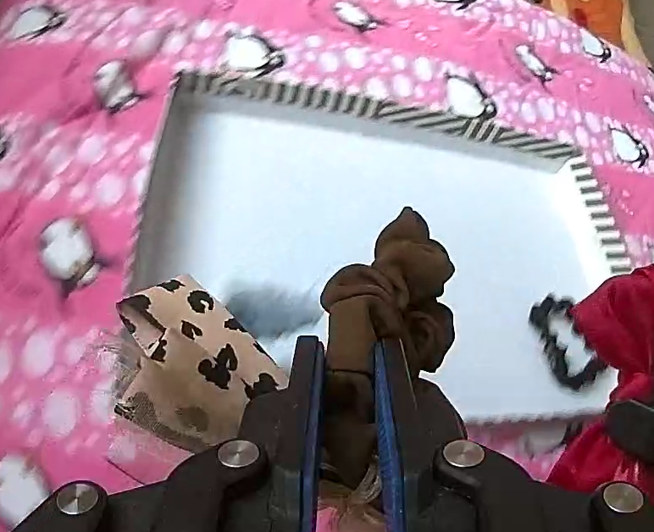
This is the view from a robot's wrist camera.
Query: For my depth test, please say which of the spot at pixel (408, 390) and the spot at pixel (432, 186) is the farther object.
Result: the spot at pixel (432, 186)
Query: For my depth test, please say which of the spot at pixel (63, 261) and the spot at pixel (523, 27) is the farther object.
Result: the spot at pixel (523, 27)
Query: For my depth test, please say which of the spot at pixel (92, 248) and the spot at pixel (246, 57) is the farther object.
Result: the spot at pixel (246, 57)
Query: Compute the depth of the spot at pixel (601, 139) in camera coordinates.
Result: 47.0 cm
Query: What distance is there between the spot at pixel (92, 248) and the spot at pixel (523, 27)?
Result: 47.1 cm
